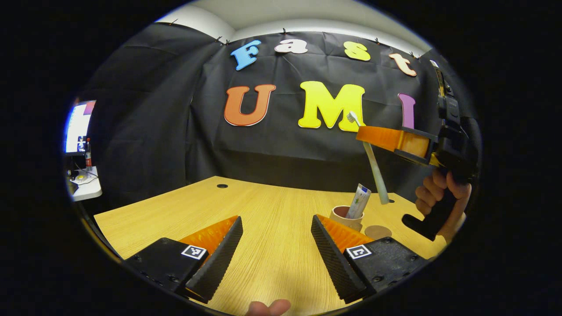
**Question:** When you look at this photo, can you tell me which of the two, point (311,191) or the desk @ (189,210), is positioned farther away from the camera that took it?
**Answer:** point (311,191)

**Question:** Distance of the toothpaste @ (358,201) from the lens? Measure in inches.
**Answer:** 9.0 inches

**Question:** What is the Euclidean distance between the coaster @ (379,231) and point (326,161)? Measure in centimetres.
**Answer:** 44.5 centimetres

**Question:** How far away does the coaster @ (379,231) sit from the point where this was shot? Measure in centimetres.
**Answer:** 27.2 centimetres

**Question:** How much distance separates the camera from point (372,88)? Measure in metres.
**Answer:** 0.564 metres

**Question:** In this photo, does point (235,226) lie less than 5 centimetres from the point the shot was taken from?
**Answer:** no

